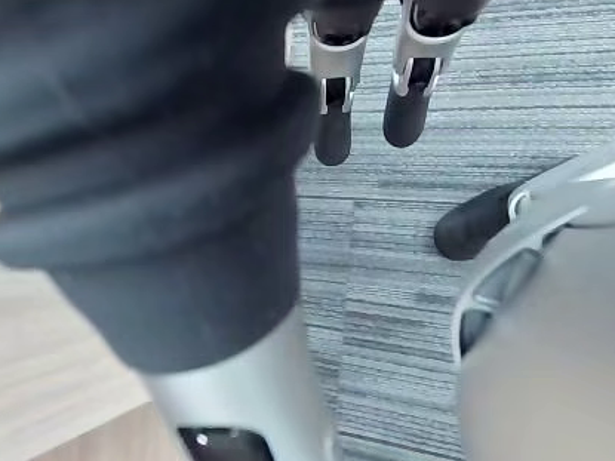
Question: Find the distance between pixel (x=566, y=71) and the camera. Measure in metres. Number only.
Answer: 0.566

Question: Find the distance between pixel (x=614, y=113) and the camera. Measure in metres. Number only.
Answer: 0.551

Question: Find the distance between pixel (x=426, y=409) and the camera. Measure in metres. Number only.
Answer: 0.580

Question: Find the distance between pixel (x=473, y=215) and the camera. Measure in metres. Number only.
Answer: 0.550

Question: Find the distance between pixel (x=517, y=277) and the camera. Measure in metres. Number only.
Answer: 0.173

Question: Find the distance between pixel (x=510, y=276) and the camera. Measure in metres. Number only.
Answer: 0.178

